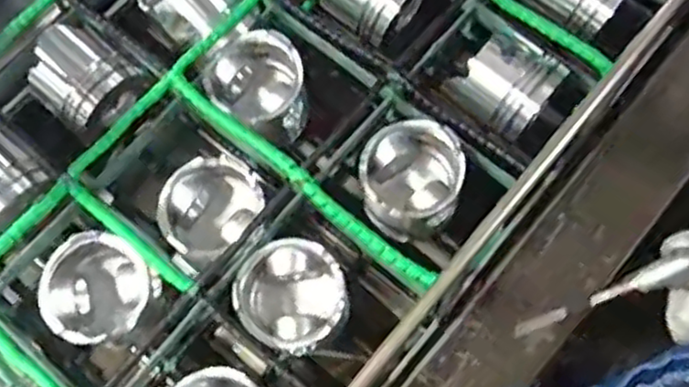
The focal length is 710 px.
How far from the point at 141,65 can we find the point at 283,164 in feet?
0.64

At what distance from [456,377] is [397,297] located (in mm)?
103

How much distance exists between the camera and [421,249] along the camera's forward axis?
699mm

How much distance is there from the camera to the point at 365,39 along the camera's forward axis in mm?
704

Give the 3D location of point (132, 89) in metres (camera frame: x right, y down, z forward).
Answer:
(-0.206, -0.101, 0.688)

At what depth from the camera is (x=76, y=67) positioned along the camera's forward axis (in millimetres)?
677

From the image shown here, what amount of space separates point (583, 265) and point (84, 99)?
49.1 cm

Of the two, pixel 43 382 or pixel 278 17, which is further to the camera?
pixel 278 17

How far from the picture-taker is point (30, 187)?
652mm

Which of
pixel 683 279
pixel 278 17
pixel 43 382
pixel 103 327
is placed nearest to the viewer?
pixel 683 279

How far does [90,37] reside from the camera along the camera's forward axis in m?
0.69

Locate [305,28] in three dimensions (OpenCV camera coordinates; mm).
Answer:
(-39, -164, 704)

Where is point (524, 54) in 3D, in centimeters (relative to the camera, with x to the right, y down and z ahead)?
(16.8, -13.0, 66.1)

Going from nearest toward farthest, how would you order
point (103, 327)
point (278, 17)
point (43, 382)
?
point (43, 382)
point (103, 327)
point (278, 17)

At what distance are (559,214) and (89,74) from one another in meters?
0.47

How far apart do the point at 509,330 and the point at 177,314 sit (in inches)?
12.24

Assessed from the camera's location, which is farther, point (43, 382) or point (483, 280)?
point (483, 280)

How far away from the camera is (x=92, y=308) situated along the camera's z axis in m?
0.63

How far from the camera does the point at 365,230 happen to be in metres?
0.60

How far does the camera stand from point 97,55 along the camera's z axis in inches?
26.83

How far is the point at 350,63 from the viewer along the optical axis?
2.306ft

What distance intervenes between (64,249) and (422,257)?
0.33 metres
